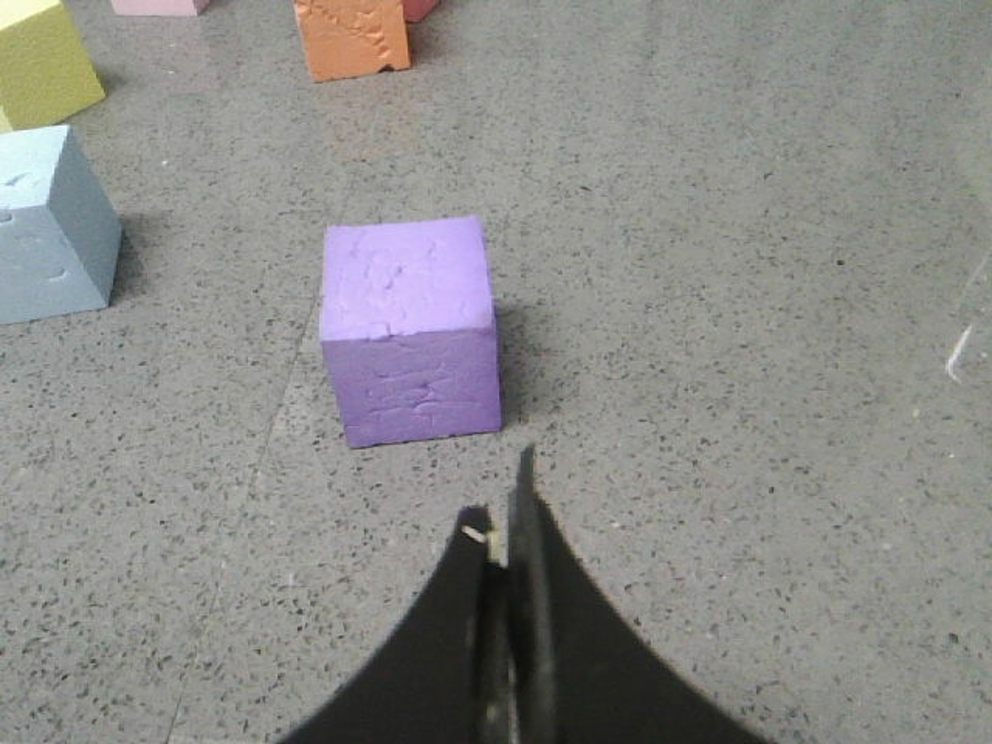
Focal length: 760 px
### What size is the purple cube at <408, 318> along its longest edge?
3.2in

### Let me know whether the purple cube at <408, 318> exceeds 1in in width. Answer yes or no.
yes

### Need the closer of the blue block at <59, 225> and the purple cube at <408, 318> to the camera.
the purple cube

